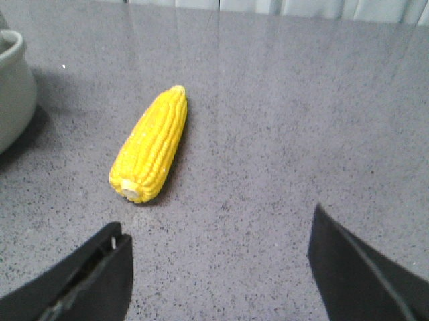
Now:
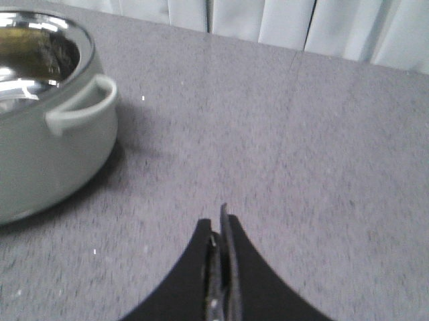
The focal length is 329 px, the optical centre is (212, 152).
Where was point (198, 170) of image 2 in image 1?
[126, 122]
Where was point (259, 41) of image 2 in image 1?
[176, 5]
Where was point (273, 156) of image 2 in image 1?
[196, 101]
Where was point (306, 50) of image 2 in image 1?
[221, 9]
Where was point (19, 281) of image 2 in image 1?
out of view
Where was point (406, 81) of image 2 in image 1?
[312, 25]
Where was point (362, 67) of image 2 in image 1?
[273, 18]
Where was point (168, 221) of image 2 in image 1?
[100, 167]
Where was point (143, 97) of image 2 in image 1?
[63, 66]
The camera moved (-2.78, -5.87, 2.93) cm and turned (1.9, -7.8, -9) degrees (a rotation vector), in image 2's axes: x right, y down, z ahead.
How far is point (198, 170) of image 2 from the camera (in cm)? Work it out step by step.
Match in image 1: (126, 122)
Lens distortion: small
With the camera's turn undone = (126, 122) rotated by (-1.9, 7.8, 9) degrees = (177, 124)
Parallax in y = 124 - 170 = -46 px
Pixels from centre = 124 - 152 = -28 px
Depth = (focal length * move down - pixels from centre * move ahead) / parallax = (329 * (-5.87) - (-28) * 2.93) / (-46) = (-1931.23 - (-82.04)) / (-46) = -1849.19 / (-46) = 40.2 cm
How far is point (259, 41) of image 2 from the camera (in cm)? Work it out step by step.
Match in image 1: (176, 5)
Lens distortion: small
With the camera's turn undone = (176, 5) rotated by (-1.9, 7.8, 9) degrees = (243, 18)
Parallax in y = 18 - 41 = -23 px
Pixels from centre = 18 - 152 = -134 px
Depth = (focal length * move down - pixels from centre * move ahead) / parallax = (329 * (-5.87) - (-134) * 2.93) / (-23) = (-1931.23 - (-392.62)) / (-23) = -1538.61 / (-23) = 66.9 cm
